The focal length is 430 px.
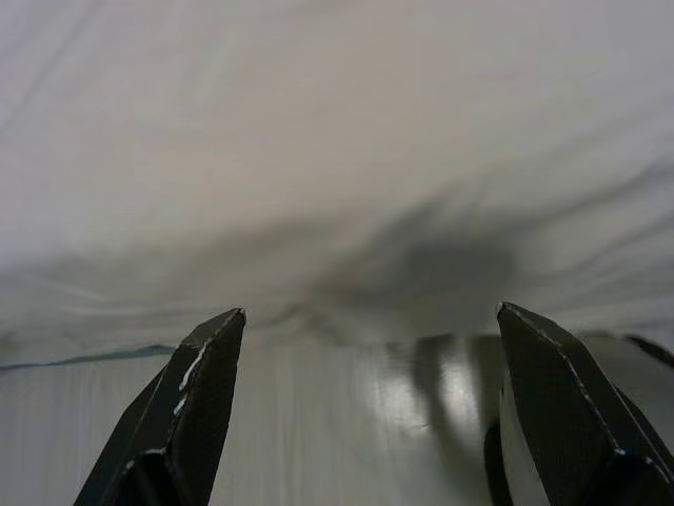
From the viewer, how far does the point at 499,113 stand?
0.15 m

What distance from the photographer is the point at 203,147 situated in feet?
0.58

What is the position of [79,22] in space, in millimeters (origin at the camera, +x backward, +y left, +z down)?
(-212, 129, -113)

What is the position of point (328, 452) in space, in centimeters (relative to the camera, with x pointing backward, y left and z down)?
(-58.8, 1.6, 27.7)

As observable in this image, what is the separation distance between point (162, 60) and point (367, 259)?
0.423 feet

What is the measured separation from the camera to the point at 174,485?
0.229 ft

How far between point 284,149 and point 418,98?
0.05m

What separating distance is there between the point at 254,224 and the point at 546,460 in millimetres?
141

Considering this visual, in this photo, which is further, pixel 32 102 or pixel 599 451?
pixel 32 102

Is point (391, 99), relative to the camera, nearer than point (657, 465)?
No

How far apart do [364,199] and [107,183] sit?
11.8 centimetres

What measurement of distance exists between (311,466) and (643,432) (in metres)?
0.59

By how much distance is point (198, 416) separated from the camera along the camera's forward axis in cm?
7.7

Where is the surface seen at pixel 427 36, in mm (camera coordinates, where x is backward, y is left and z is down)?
(-160, -33, -81)

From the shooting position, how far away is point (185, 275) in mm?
227

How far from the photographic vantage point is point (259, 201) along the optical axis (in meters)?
0.18

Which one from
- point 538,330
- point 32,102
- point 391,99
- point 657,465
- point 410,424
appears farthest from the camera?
point 410,424

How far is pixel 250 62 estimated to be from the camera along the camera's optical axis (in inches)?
7.04

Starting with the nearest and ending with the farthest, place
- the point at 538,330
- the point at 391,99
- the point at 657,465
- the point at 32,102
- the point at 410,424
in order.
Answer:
the point at 657,465 → the point at 538,330 → the point at 391,99 → the point at 32,102 → the point at 410,424

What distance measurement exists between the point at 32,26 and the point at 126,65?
0.07 metres

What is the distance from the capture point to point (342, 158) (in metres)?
0.17

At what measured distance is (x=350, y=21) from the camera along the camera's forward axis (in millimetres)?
171
